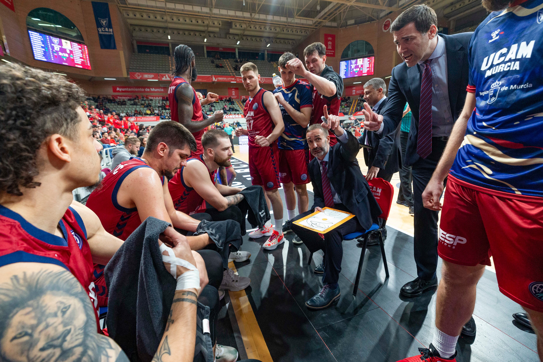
From the look of it, the burgundy patterned tie at (425, 113) is 1.7 meters from the camera.
Measured from the camera, the closer of the spot at (525, 143) and the black suit trousers at (426, 214) is the spot at (525, 143).
Measured from the camera, the tactics clipboard at (324, 220) is 1.9 meters away.
